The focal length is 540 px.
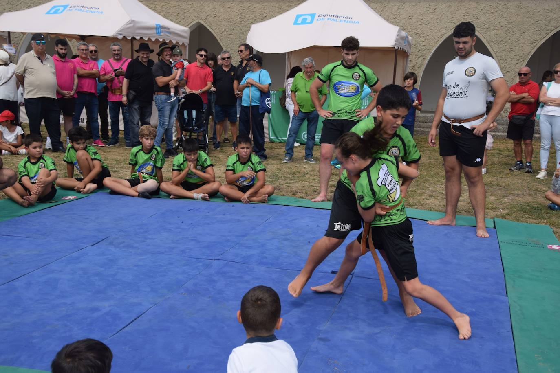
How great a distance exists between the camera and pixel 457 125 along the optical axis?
4980 mm

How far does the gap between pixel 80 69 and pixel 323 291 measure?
7336 millimetres

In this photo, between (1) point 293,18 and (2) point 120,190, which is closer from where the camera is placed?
(2) point 120,190

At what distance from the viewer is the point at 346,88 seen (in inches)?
228

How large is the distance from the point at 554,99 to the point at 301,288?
5526mm

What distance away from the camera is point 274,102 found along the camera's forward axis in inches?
448

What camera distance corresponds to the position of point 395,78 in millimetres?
11445

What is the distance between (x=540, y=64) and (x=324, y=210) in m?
13.1

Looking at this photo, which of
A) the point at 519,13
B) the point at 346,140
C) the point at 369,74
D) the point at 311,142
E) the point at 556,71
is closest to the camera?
the point at 346,140

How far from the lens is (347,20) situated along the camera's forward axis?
10.1m

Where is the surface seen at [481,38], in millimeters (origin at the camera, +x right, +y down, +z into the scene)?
(4952, -3643, 13195)

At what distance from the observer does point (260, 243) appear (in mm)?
4594

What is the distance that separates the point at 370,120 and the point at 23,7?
49.8 ft

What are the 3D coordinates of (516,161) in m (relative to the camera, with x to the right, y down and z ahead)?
(3.95, -0.41, 8.98)

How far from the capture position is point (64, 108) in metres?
9.20

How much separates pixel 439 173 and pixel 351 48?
356cm

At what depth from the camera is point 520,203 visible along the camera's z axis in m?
6.61

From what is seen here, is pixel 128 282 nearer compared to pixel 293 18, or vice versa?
pixel 128 282

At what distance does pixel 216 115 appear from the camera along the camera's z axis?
399 inches

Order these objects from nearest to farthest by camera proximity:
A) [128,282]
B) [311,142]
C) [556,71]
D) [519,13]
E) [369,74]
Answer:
[128,282] < [369,74] < [556,71] < [311,142] < [519,13]

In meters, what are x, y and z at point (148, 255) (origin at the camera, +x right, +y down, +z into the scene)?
(-1.03, 0.54, 4.21)

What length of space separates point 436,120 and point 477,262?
1612mm
